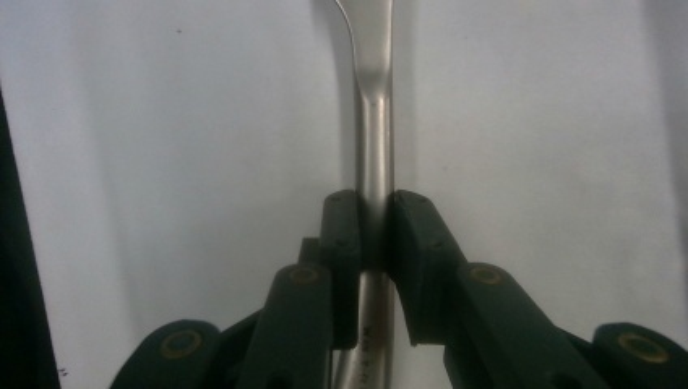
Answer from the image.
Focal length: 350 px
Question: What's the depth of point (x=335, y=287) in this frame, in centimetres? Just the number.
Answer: 7.0

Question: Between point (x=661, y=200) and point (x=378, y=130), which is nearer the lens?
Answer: point (x=378, y=130)

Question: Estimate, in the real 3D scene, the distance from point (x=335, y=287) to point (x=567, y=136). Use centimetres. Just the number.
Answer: 9.8

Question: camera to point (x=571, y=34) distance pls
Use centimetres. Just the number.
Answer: 11.6

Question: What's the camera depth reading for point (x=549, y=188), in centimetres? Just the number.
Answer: 11.9

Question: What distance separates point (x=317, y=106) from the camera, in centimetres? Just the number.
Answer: 11.7

